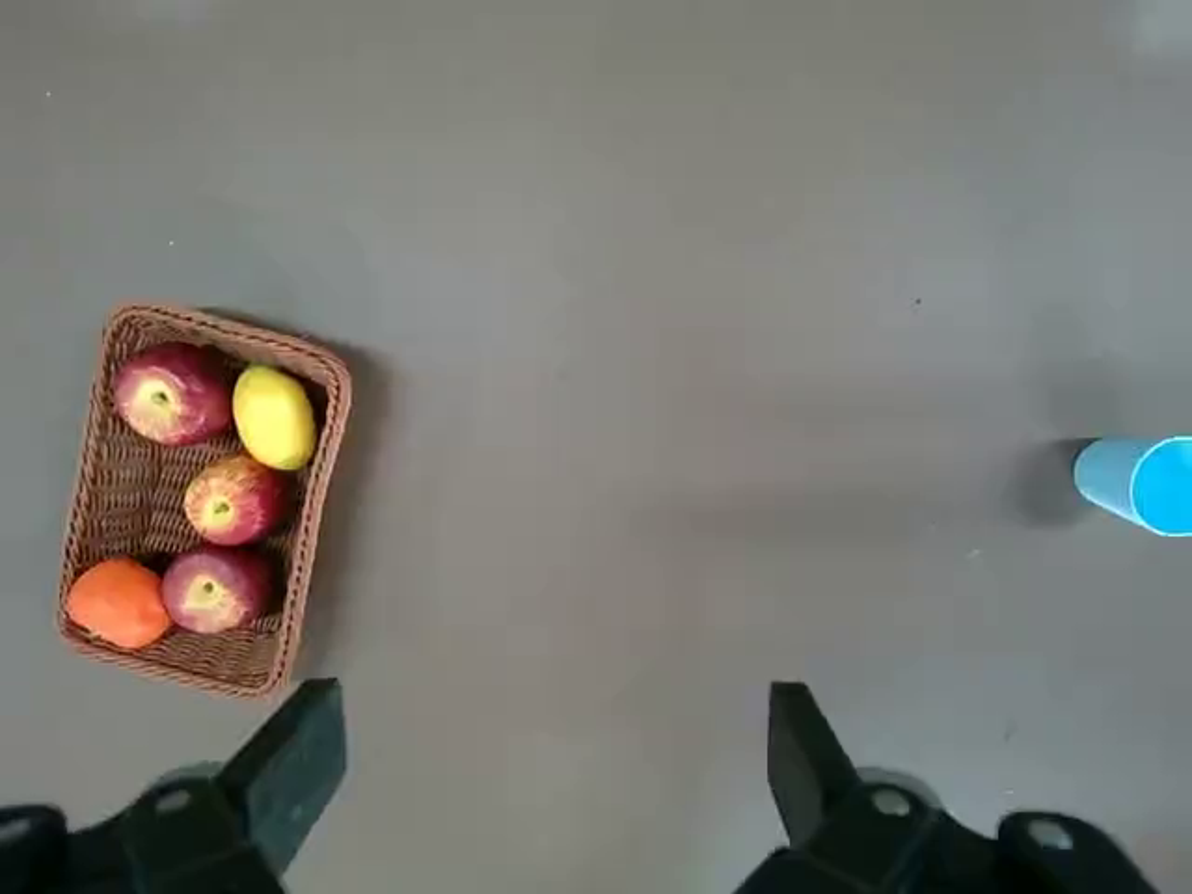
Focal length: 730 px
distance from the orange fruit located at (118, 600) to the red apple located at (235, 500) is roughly 12.4 cm
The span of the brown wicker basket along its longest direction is 30.6 cm.
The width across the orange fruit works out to 7.7 cm.
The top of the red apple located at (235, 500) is 6.6 cm above the work surface.
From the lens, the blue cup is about 53.8 cm away.
